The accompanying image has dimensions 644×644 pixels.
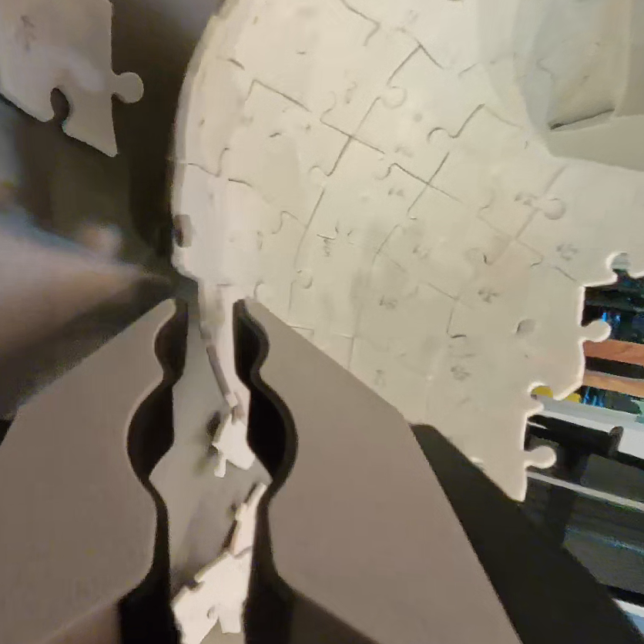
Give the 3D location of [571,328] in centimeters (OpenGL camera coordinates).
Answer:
(6.3, -0.3, -18.0)

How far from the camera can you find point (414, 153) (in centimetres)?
17.6

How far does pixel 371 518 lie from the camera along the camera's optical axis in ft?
0.263

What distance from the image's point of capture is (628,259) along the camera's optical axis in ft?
0.570

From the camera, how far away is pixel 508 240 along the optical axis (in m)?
0.186

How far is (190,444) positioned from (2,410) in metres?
0.066

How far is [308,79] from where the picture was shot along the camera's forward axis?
140 mm

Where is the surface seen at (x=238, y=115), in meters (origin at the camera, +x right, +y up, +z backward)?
(-0.018, 0.041, -0.127)

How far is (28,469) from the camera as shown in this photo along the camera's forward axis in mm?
78

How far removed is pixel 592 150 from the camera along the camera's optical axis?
0.517 ft

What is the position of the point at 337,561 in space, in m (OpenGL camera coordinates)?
(0.001, -0.029, -0.073)

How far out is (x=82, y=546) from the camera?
0.069 metres

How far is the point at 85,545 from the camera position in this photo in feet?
0.226
